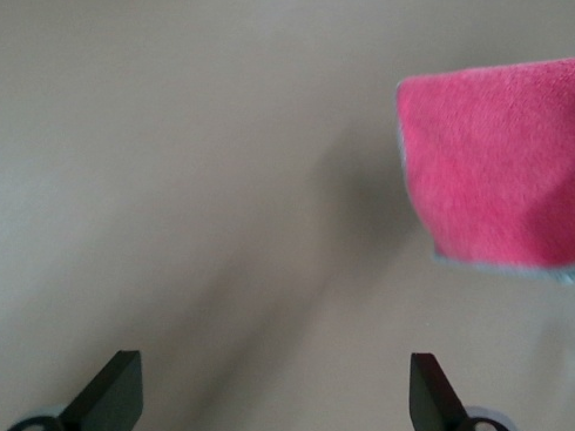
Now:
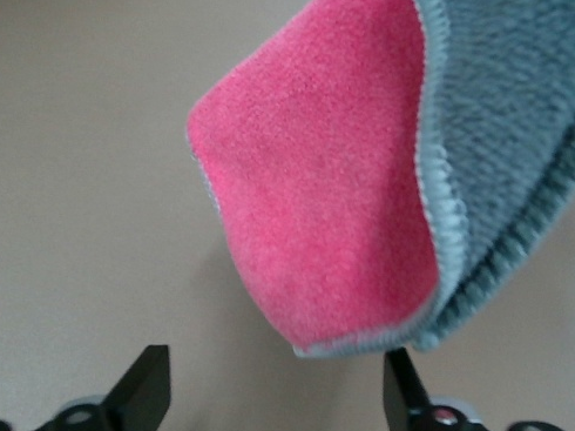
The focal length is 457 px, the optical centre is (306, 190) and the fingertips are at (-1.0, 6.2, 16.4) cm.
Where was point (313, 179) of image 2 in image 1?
[501, 172]
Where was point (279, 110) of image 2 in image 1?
[491, 124]
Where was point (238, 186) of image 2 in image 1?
[430, 151]
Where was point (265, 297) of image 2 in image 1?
[448, 228]
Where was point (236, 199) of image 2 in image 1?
[425, 158]
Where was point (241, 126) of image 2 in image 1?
[454, 119]
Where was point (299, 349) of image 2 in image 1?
[458, 261]
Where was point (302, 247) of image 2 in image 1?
[483, 208]
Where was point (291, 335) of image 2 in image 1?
[466, 255]
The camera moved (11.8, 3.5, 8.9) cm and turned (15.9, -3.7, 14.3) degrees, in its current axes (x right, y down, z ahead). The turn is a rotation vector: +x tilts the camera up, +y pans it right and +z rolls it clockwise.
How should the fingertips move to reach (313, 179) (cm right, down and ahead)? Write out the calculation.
Same point in image 1: (501, 172)
Lens distortion: small
Without the rotation = (501, 172) rotated by (-15.9, 3.7, -14.3) degrees = (545, 247)
Shift in x = 545 - 313 = 232 px
Pixels from centre = 545 - 306 = 239 px
Depth = (focal length · move right - pixels from centre · move ahead) / shift = (457 · 11.8 - 239 · 8.9) / 232 = (5392.6 - 2127.1) / 232 = 3265.5 / 232 = 14.1 cm
Right of the camera = (x - centre x) · depth / focal length = (313 - 306) · 14.1 / 457 = 0.2 cm
Down from the camera = (y - centre y) · depth / focal length = (179 - 190) · 14.1 / 457 = -0.3 cm
Offset = (right, down, depth) - fingertips = (0.2, -0.3, 14.1) - (-1.0, 6.2, 16.4) = (1.2, -6.5, -2.3) cm
Between the fingers? no
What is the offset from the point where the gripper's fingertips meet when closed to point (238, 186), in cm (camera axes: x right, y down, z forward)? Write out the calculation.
Same point in image 1: (430, 151)
Lens distortion: small
Without the rotation = (430, 151) rotated by (-15.9, 3.7, -14.3) degrees = (465, 244)
Shift in x = 465 - 238 = 227 px
Pixels from centre = 465 - 306 = 159 px
Depth = (focal length · move right - pixels from centre · move ahead) / shift = (457 · 11.8 - 159 · 8.9) / 227 = (5392.6 - 1415.1) / 227 = 3977.5 / 227 = 17.5 cm
Right of the camera = (x - centre x) · depth / focal length = (238 - 306) · 17.5 / 457 = -2.6 cm
Down from the camera = (y - centre y) · depth / focal length = (186 - 190) · 17.5 / 457 = -0.2 cm
Offset = (right, down, depth) - fingertips = (-2.6, -0.2, 17.5) - (-1.0, 6.2, 16.4) = (-1.6, -6.4, 1.1) cm
Between the fingers? no
